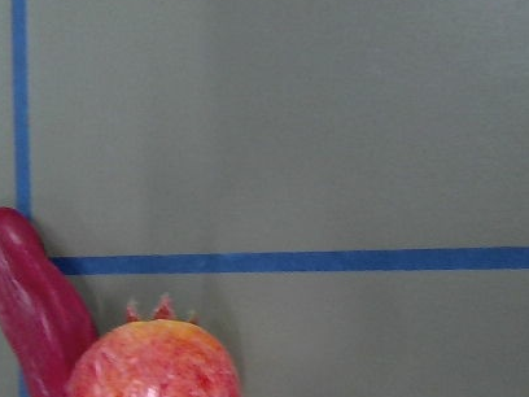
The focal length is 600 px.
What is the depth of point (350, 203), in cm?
28.8
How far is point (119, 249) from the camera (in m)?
0.322
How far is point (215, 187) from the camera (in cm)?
30.7
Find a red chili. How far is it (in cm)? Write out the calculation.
Location: (47, 323)
Edge pixels: (5, 336), (85, 303)
Apparent size = √((85 - 5)² + (336 - 303)²) = 87 px
Actual size ≈ 4.2 cm
Distance from the camera = focal length × actual size / apparent size = 600 × 4.2 / 87 = 29.0 cm
